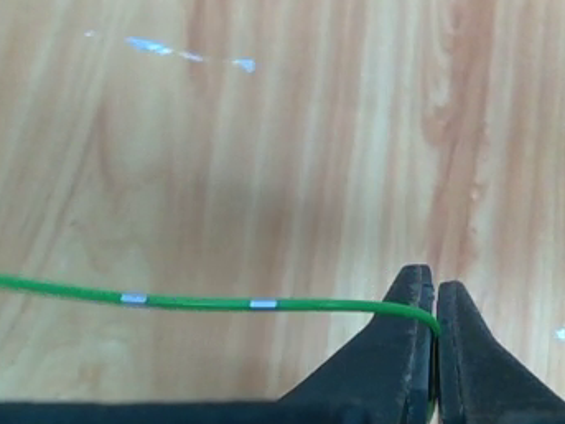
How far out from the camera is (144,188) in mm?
244

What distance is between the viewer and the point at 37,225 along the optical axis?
239mm

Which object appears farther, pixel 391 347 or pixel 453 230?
pixel 453 230

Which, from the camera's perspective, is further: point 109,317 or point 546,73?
point 546,73

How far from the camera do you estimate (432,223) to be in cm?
25.0

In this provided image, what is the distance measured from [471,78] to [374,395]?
0.205m

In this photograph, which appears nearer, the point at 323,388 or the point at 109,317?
the point at 323,388

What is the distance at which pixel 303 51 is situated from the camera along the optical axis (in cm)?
26.0

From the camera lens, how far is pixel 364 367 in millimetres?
93

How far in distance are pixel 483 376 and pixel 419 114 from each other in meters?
0.182

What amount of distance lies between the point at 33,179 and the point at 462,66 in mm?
152

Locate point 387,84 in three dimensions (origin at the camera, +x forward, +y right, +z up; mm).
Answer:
(260, 39, 47)

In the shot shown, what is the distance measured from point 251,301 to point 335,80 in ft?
0.276

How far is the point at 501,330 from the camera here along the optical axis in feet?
0.797

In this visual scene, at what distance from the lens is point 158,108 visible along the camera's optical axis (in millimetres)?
251

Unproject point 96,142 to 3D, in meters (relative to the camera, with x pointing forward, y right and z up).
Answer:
(0.246, -0.058, 0.022)

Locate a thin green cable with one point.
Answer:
(58, 287)

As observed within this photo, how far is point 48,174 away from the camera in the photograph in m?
0.243
